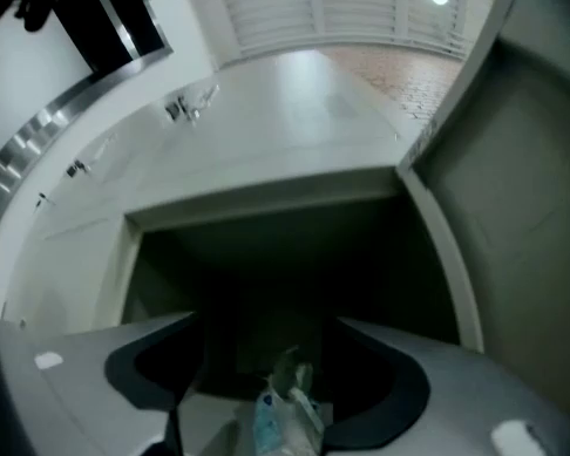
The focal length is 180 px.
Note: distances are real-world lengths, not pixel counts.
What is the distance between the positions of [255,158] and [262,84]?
7.33 inches

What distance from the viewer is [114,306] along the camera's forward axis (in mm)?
99

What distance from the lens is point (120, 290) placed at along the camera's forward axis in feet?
0.36

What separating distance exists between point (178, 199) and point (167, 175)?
4.2cm

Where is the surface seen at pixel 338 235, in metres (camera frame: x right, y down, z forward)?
(0.056, 0.007, 0.183)

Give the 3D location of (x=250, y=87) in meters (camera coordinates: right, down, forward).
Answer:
(-0.047, -0.216, 0.226)

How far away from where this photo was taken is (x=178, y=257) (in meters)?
0.20

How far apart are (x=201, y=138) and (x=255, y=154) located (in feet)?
0.26

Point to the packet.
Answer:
(286, 417)

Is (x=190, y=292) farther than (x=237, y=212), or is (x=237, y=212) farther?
(x=190, y=292)

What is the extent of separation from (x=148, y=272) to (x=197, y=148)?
0.14 m

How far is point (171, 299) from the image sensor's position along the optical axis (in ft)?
0.58

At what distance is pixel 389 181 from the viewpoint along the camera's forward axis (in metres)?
0.12

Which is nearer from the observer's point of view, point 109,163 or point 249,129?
point 249,129

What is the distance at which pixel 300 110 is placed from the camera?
0.16m

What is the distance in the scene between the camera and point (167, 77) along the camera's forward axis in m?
1.01

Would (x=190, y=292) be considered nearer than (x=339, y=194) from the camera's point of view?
No

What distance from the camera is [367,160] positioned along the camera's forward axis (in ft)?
0.38
